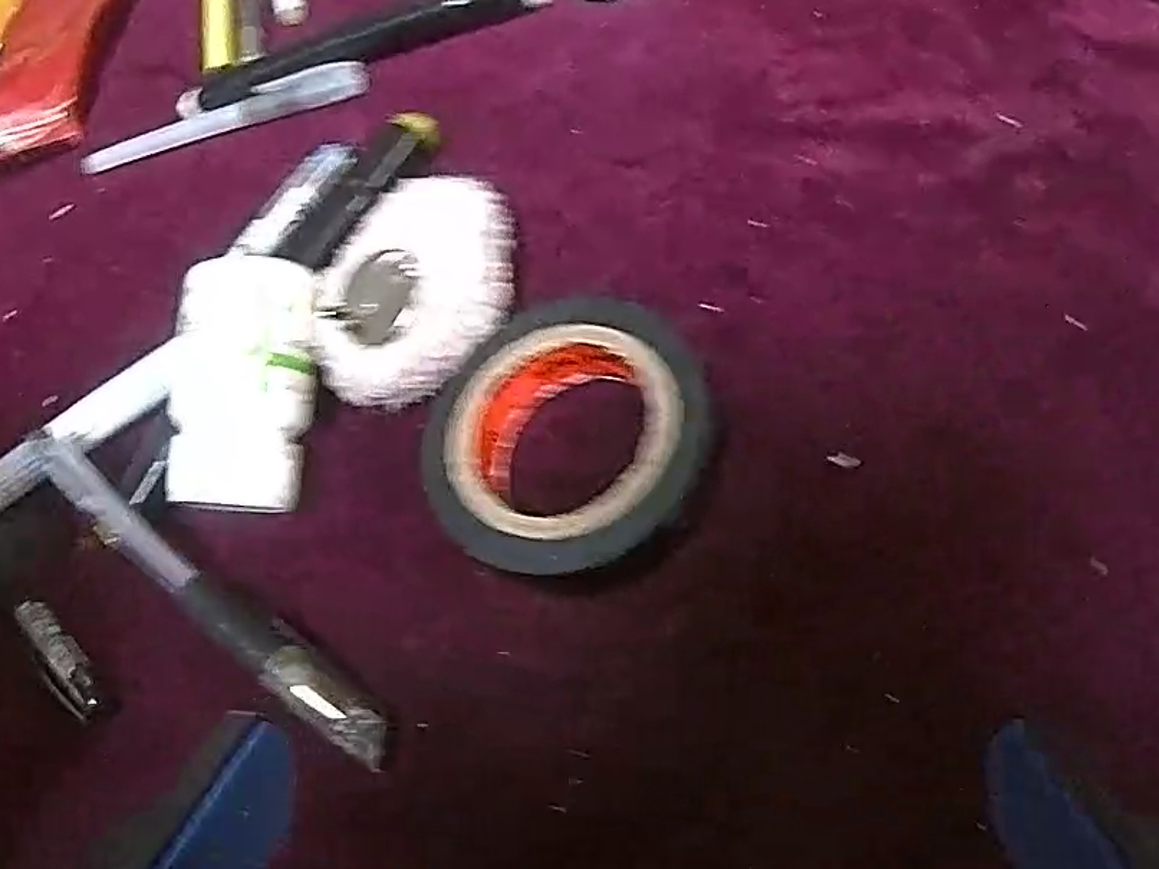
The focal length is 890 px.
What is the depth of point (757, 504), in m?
0.176
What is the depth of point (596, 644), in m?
0.172
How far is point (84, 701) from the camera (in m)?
0.196
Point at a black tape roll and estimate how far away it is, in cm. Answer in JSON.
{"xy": [580, 339], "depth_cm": 18.5}
